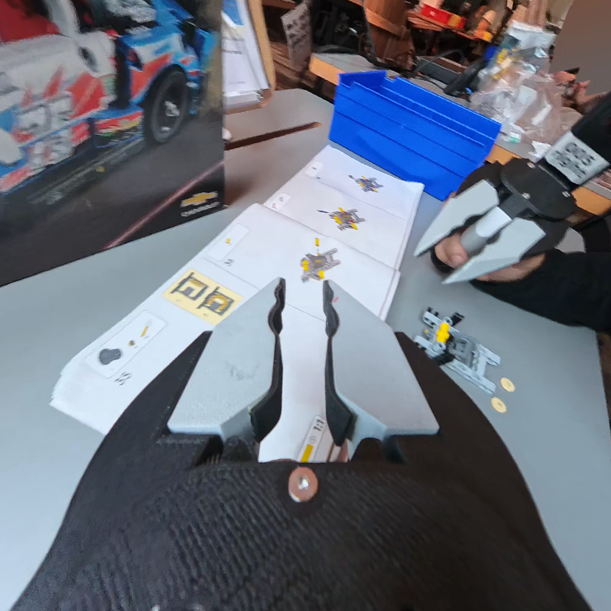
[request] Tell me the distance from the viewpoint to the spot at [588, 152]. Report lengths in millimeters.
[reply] Approximately 205 mm
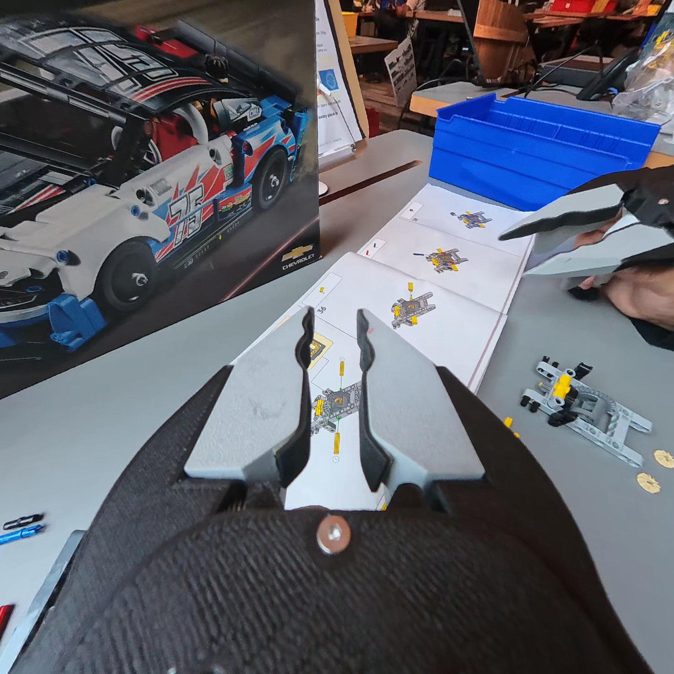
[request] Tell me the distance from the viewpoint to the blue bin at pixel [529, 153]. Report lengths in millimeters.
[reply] Approximately 414 mm
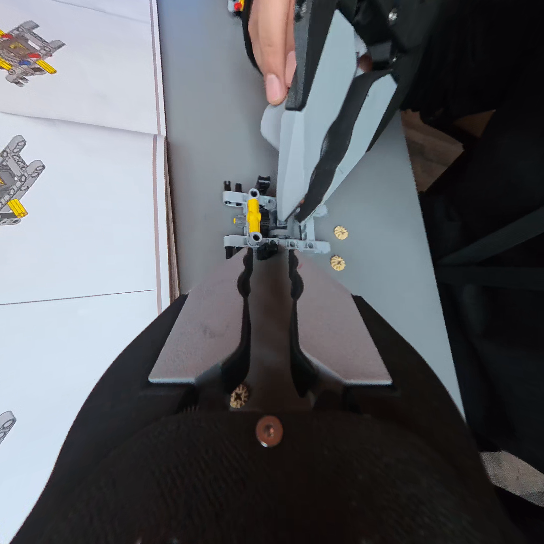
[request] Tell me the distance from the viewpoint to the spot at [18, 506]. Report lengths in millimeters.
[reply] Approximately 98 mm
